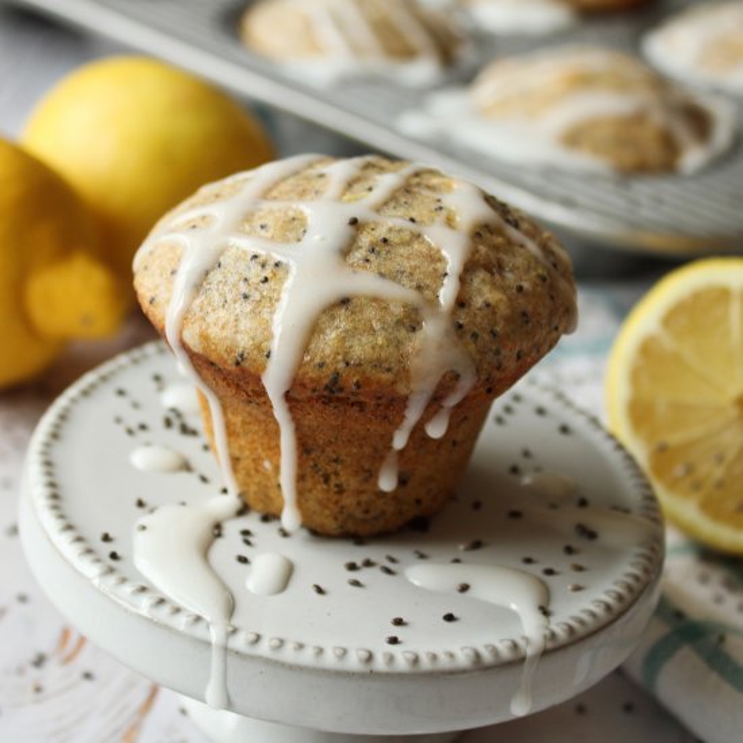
spatial distance the lemon poppy seed muffin at pixel (354, 326) to the yellow citrus fruit at pixel (139, 141) (millimeters)	173
direct distance the surface at (699, 376)–the surface at (118, 172) (millimeters)	157
lens-to-lemon poppy seed muffin at pixel (354, 326) distance (millimeters)	293
the yellow citrus fruit at pixel (139, 141) range from camera (millimeters)	448
real distance the surface at (15, 293) to the surface at (299, 491) (millimeters)	115
